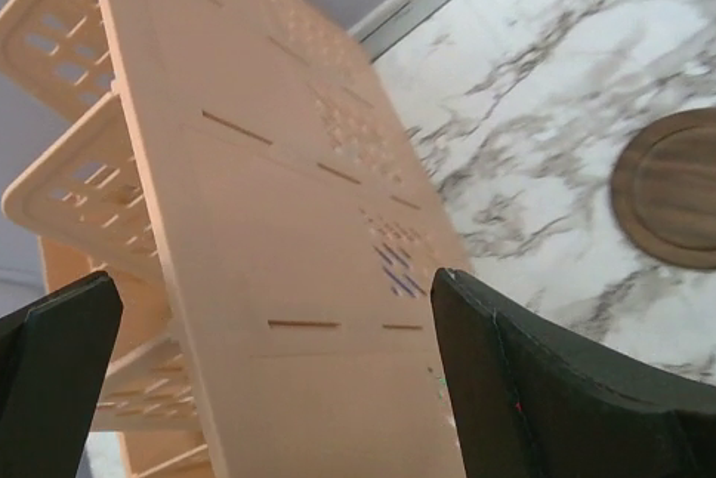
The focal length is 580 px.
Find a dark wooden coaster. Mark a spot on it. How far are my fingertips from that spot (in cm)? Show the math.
Where the fingertips would meet: at (274, 281), depth ≈ 14.9 cm
Dark wooden coaster: at (690, 185), depth ≈ 31.6 cm
Ahead = object depth - fingertip depth = 31.6 - 14.9 = 16.7 cm
Right of the fingertips ≈ 22.1 cm
Down from the fingertips ≈ -3.1 cm
Total distance = sqrt(ahead^2 + right^2 + down^2) = sqrt(16.7^2 + 22.1^2 + (-3.1)^2) = 27.9 cm
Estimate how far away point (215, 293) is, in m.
0.156
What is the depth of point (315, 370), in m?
0.177
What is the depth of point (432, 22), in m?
0.434
